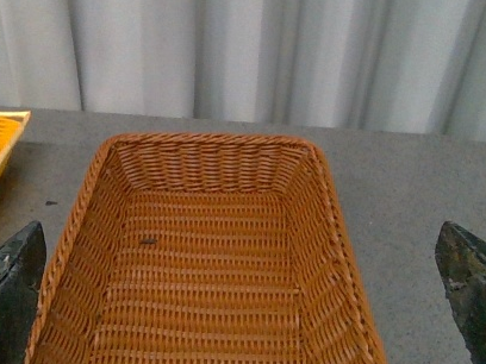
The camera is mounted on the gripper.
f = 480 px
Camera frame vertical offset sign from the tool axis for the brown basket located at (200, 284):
down
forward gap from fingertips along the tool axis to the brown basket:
21.7 cm
